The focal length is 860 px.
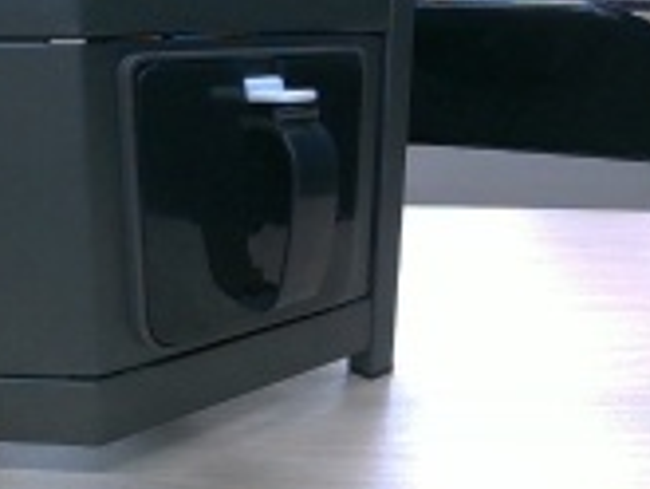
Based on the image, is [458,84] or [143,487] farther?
[458,84]

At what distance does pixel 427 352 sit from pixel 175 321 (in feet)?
0.440

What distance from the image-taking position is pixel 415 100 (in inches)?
42.26

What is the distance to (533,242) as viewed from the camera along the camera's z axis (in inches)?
20.07

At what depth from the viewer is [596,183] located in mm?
1285

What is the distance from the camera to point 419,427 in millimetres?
276

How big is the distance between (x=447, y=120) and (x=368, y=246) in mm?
817

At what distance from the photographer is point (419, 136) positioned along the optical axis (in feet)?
3.615

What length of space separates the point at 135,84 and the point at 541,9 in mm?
829

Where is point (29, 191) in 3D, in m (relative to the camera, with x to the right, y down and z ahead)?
(-0.074, -0.013, 0.210)

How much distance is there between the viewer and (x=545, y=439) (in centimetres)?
27.0

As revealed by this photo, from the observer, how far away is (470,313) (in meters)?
0.386

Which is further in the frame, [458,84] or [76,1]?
[458,84]

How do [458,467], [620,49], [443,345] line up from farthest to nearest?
1. [620,49]
2. [443,345]
3. [458,467]

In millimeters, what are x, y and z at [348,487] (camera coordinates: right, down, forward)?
(6, 68, 239)

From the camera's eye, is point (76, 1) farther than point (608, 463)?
No

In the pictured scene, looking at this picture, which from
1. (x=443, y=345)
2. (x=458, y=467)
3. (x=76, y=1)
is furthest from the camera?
(x=443, y=345)

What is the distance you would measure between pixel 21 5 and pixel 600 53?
0.866 m

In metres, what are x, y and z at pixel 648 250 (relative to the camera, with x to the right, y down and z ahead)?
(0.181, 0.004, 0.493)

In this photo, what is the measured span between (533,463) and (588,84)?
810 millimetres

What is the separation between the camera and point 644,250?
0.493m

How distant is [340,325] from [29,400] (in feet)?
0.346

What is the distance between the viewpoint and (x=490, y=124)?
1.062 metres
